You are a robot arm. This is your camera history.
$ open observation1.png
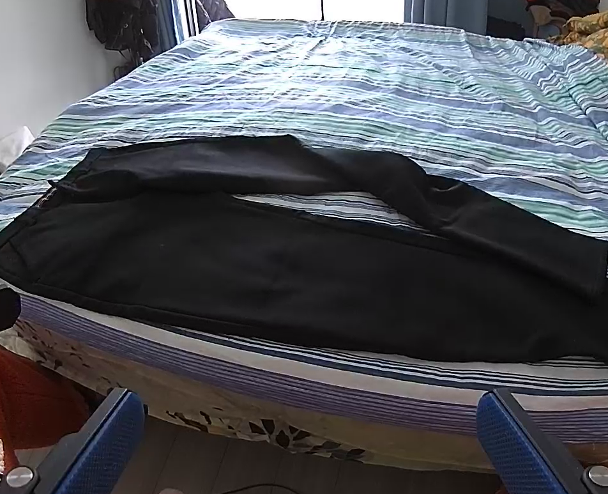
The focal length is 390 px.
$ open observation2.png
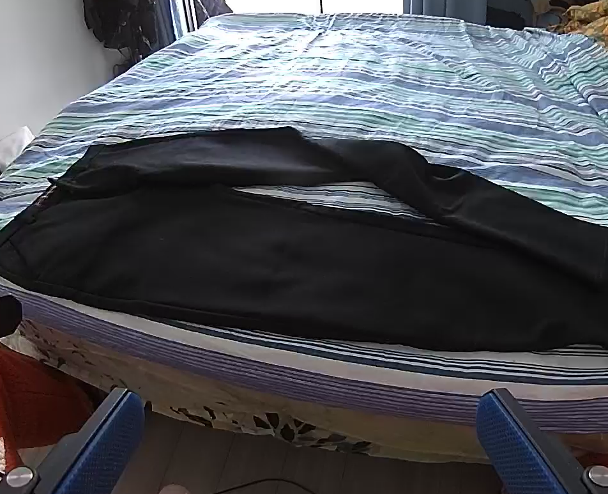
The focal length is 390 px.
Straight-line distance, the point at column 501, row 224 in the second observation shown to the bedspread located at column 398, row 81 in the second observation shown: 584 mm.
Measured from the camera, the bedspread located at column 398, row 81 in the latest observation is 892 mm away.
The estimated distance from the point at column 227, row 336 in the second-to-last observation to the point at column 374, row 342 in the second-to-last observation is 142 mm.
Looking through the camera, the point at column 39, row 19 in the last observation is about 1757 mm away.
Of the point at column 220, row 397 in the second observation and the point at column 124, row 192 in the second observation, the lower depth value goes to the point at column 220, row 397 in the second observation.
